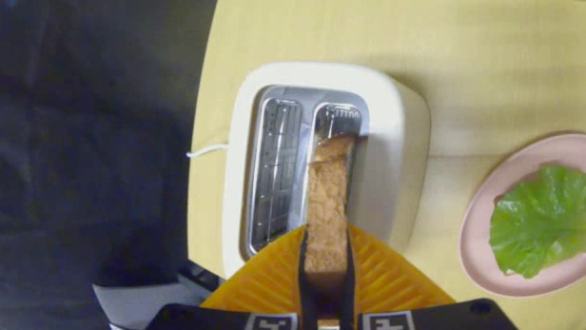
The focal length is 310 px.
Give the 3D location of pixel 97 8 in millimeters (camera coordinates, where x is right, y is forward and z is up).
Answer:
(-381, 427, 305)

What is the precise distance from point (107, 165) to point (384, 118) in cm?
65.5

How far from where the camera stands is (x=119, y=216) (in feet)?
2.299

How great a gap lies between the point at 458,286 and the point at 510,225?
0.374ft

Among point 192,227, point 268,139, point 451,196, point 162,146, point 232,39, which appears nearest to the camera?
point 268,139

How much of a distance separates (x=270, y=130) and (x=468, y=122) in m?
0.207

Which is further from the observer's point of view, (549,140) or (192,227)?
(192,227)

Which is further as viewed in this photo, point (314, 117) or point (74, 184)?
point (74, 184)

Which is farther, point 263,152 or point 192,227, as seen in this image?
point 192,227

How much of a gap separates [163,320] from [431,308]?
7.4cm

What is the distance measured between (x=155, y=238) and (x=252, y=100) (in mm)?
779

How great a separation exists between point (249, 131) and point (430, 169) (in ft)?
0.660

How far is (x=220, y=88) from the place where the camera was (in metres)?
0.448

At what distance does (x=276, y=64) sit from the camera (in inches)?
7.69

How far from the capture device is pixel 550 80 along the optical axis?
22.8cm

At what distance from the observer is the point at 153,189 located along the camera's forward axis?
0.755 m

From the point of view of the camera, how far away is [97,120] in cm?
55.5

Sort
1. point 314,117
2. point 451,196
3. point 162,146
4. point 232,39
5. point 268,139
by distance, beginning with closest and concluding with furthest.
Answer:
point 314,117 → point 268,139 → point 451,196 → point 232,39 → point 162,146

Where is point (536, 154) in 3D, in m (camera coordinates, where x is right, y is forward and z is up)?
(0.231, 0.235, 0.000)

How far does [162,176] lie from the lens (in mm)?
757

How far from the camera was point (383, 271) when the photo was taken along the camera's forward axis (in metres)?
0.106

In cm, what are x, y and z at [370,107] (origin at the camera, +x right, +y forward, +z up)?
(4.3, 16.8, 3.6)

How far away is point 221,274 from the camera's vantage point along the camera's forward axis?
506mm
